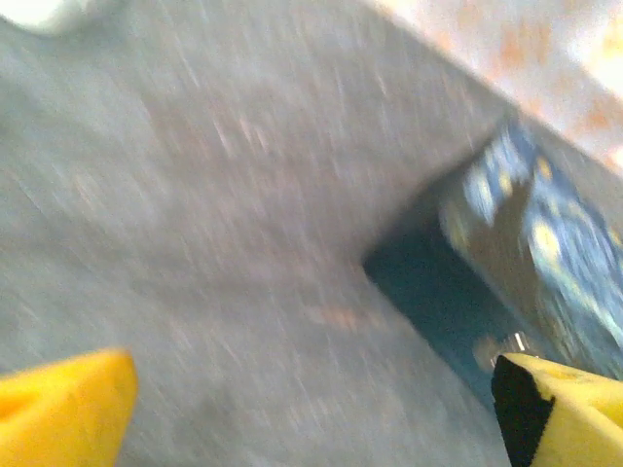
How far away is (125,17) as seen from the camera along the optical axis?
0.786 feet

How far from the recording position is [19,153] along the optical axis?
184 mm

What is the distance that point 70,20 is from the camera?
22.0 centimetres

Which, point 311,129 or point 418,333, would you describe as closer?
point 418,333

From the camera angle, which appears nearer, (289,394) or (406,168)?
(289,394)

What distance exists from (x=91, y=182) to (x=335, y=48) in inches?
8.89

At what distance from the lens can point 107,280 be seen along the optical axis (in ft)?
0.59

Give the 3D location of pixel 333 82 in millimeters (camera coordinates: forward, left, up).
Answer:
(303, -21, 121)

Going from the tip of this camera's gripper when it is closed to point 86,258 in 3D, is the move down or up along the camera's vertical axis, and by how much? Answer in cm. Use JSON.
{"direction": "up", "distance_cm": 2.3}

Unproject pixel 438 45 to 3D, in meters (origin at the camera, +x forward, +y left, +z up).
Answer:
(0.404, -0.140, 0.201)

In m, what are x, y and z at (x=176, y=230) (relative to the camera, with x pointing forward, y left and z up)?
(0.204, 0.069, 0.002)

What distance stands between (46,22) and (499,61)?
0.42 meters

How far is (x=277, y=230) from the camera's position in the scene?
0.758ft

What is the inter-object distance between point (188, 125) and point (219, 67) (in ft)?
0.18

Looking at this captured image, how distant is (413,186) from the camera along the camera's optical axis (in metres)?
0.30

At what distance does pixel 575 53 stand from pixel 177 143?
41.8cm

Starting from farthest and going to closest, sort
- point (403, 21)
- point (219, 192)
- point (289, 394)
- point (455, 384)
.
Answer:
point (403, 21) → point (455, 384) → point (219, 192) → point (289, 394)

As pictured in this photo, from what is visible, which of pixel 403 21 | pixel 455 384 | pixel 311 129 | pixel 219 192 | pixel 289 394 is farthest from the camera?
pixel 403 21

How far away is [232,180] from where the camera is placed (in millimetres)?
230

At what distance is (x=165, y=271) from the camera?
0.636 ft

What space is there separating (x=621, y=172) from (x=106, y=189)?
60.6 cm

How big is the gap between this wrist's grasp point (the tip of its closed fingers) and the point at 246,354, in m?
0.11

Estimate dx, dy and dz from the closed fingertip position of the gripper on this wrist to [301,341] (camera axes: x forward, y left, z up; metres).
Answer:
(0.118, 0.004, -0.024)

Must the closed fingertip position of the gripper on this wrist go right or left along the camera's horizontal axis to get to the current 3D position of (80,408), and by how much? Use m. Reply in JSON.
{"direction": "left", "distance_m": 0.046}

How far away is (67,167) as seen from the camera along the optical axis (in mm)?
192

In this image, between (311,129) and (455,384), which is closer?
(455,384)

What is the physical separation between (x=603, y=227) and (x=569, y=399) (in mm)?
239
